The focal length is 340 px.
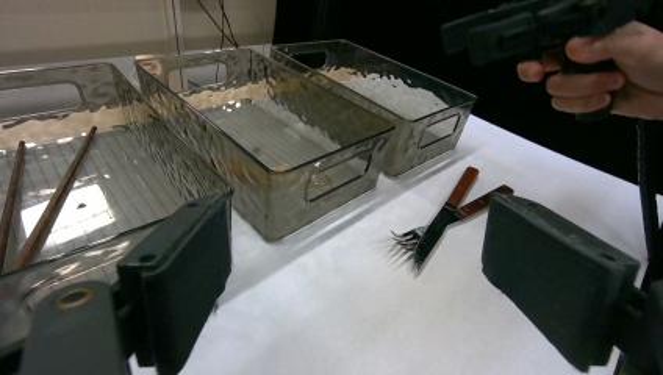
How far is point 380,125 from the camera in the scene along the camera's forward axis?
35.0 cm

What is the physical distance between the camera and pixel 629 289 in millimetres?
64

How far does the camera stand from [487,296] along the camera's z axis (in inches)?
11.10

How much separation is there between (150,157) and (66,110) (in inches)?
4.16

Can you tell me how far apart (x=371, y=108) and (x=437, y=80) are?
0.158m

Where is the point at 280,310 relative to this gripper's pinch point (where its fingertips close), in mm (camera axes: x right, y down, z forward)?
(-46, 81, 131)

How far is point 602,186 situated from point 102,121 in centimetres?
64.4

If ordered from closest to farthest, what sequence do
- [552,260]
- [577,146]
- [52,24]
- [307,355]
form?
[552,260] → [307,355] → [577,146] → [52,24]

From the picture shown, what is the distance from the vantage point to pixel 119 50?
1303mm

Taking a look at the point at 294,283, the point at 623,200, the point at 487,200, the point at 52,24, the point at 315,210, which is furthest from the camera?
the point at 52,24

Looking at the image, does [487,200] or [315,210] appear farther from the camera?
[487,200]

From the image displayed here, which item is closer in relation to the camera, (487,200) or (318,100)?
(487,200)

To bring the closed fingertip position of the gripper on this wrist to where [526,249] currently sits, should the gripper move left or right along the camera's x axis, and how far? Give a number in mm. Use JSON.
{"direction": "right", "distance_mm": 38}

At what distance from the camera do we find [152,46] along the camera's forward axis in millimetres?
1397

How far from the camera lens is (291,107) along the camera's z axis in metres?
0.451

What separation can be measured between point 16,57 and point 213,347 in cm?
140.0

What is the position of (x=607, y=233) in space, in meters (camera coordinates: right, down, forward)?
(0.311, 0.052, 0.380)

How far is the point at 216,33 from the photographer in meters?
1.609

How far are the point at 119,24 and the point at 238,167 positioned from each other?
1.347m

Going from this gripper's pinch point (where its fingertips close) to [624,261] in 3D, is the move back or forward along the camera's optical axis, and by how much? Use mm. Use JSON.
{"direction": "back", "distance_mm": 49}

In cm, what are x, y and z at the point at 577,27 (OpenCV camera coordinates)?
(16.7, -10.9, 22.8)

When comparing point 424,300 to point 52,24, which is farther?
point 52,24

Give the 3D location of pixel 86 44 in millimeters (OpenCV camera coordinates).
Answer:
(-882, -518, 1212)

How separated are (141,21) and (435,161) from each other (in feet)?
4.529

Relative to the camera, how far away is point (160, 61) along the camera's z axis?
0.393 metres

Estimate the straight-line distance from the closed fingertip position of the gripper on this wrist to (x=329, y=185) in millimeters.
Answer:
199

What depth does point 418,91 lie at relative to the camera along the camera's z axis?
505mm
